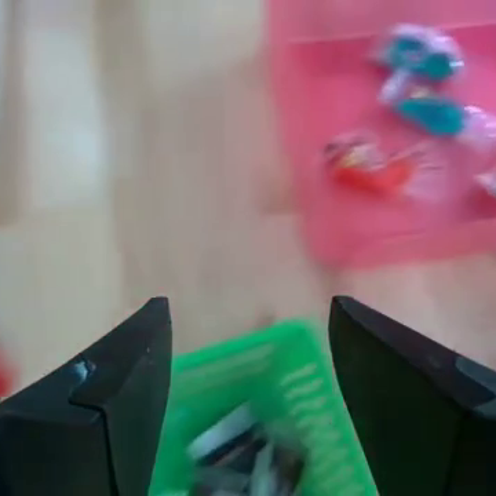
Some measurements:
Along the gripper frame's vertical axis, how far is the green basket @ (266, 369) from where the gripper points? A rough figure will do.
down 8 centimetres
Test item: indicate whether the green basket is located left or right of the gripper.
right
